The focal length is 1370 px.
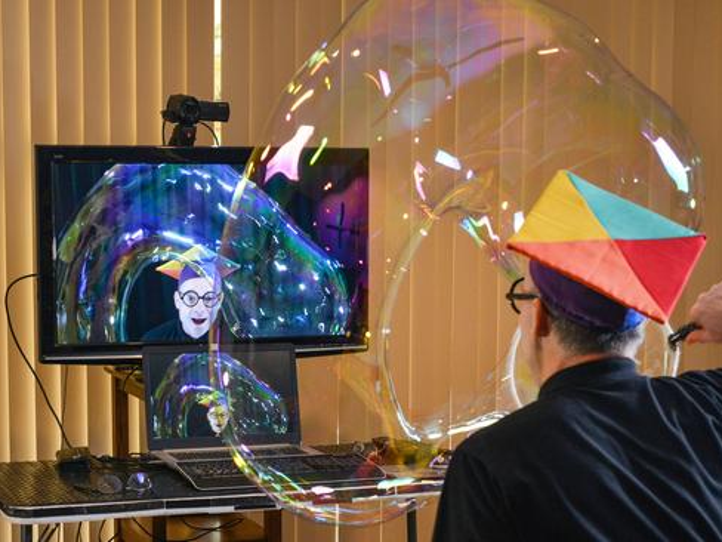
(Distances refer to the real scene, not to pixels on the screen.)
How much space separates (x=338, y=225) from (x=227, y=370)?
10.9 inches

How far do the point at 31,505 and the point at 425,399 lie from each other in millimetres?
723

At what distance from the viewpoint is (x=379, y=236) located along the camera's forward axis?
192 centimetres

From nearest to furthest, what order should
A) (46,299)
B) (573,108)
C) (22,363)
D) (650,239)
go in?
(650,239), (573,108), (46,299), (22,363)

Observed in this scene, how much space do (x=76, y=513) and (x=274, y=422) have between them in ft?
1.19

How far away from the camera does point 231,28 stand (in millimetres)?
3400

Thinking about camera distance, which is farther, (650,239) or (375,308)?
(375,308)

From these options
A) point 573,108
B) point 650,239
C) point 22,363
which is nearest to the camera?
point 650,239

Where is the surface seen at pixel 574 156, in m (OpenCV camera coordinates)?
(0.29, -0.15, 1.83)

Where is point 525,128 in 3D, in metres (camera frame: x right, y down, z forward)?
(0.22, -0.19, 1.84)

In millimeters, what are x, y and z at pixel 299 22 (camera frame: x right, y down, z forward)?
(-156, -629, 3485)

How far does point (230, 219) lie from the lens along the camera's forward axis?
76.6 inches

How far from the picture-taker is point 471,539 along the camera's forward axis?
131 centimetres

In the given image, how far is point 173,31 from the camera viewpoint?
332 centimetres

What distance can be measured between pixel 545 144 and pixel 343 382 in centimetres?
46

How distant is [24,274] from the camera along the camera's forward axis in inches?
125

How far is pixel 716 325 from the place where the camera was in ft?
5.48

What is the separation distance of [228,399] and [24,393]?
1219mm

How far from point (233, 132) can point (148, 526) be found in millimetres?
1067

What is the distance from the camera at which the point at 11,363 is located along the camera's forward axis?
10.5ft

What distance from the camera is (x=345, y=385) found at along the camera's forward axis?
6.54 feet

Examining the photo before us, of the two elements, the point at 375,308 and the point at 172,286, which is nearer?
the point at 375,308

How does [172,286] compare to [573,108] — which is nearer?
[573,108]
